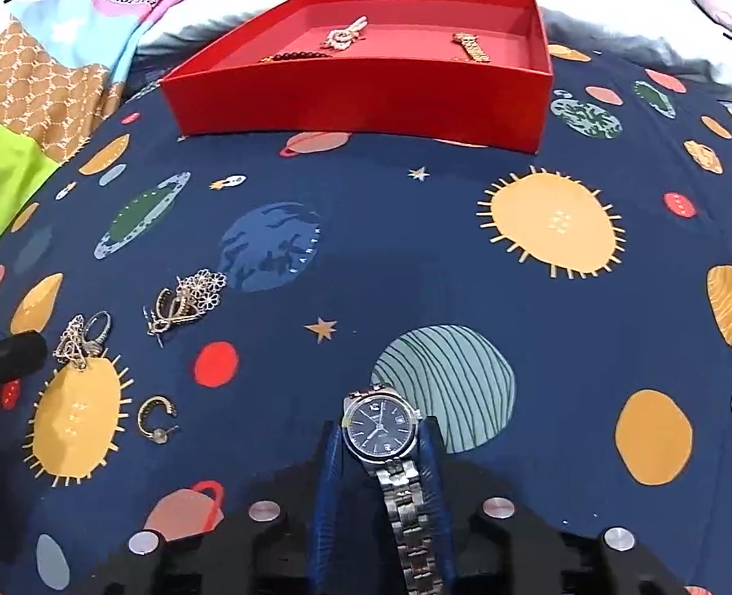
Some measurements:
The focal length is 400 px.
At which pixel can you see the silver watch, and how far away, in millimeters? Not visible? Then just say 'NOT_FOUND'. [381, 418], 117 mm
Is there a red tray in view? yep
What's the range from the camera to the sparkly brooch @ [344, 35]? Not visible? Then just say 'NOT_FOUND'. About 319 mm from the camera.
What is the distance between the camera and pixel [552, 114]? Looks like 223 mm.
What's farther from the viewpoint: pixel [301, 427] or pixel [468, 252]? Probably pixel [468, 252].
